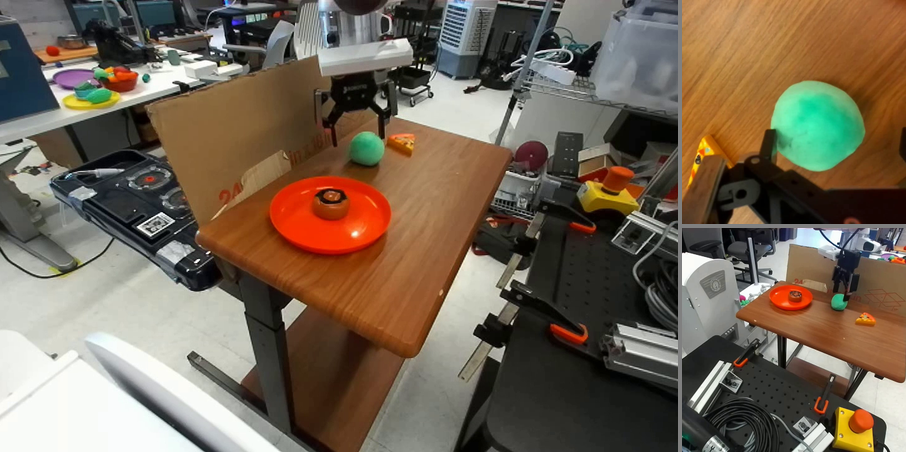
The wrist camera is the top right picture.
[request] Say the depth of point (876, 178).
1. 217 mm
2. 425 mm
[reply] 1.
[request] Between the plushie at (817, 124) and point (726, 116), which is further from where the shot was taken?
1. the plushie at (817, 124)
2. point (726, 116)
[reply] 2.
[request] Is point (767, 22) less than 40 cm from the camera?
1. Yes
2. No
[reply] 1.
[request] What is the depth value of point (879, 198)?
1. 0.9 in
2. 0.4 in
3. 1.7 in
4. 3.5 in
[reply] 4.
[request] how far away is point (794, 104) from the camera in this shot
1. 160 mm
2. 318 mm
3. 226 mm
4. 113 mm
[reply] 1.
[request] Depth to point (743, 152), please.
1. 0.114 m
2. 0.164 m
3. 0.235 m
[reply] 3.
